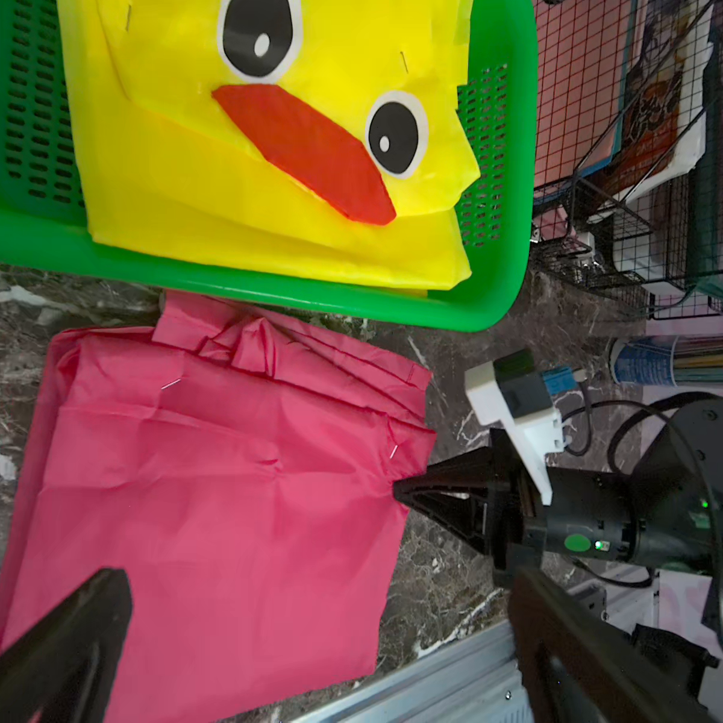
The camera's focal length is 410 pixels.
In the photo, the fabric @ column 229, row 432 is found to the left of the gripper.
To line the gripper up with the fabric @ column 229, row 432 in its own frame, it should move 2.4 inches to the left and 2.9 inches down.
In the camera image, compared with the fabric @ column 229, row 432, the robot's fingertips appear lower.
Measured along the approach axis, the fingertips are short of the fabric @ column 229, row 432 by 6.2 inches.
